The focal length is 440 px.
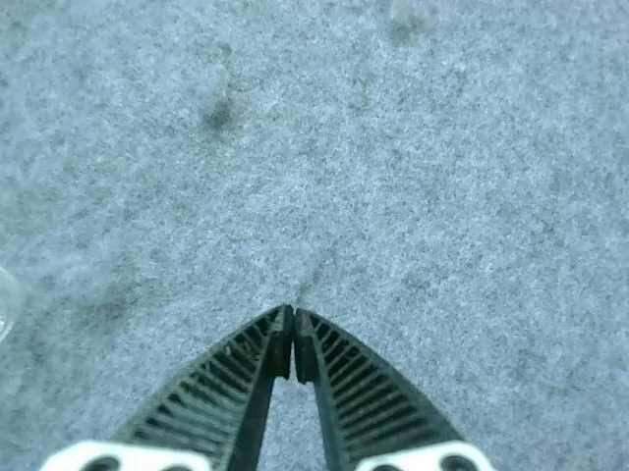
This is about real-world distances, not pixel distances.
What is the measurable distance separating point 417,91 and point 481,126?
0.03 m

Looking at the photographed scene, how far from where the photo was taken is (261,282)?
0.16 m

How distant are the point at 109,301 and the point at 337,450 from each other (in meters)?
0.11

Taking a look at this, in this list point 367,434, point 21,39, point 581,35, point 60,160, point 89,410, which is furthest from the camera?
point 581,35

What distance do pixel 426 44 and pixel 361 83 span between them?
0.132 ft

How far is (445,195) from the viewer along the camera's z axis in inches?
7.15

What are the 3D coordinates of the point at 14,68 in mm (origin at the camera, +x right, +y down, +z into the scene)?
(-132, -71, 186)

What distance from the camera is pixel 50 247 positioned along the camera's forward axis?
159mm

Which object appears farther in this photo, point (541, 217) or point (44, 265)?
point (541, 217)

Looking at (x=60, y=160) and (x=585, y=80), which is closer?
(x=60, y=160)

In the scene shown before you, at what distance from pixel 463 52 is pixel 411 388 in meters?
0.17

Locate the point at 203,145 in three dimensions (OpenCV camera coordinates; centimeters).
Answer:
(-5.0, -3.7, 18.0)

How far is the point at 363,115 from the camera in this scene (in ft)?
0.63

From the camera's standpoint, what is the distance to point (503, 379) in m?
0.16

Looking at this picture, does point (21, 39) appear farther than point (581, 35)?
No

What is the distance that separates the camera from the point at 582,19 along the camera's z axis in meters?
0.23

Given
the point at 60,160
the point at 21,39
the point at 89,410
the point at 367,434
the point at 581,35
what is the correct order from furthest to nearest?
1. the point at 581,35
2. the point at 21,39
3. the point at 60,160
4. the point at 89,410
5. the point at 367,434

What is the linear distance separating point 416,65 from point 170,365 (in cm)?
16.4

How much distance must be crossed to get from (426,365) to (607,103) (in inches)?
5.99

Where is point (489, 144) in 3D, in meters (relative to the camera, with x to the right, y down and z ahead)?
(0.071, -0.040, 0.192)

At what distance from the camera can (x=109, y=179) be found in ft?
0.56

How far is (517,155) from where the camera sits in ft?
0.63

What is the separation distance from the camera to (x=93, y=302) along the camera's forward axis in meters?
0.15
